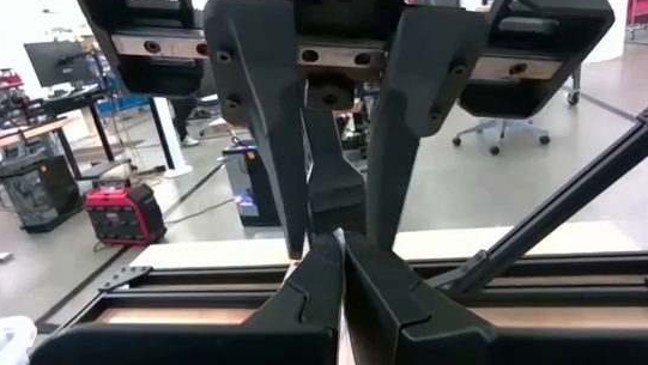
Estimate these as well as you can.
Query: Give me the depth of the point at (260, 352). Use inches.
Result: 1.3 in
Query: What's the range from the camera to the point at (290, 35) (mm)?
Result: 124 mm
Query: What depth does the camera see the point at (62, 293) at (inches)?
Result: 83.6 in
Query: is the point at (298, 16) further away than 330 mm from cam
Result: no
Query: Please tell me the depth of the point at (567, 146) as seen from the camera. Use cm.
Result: 284.8 cm
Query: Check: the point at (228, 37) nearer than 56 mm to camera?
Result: no
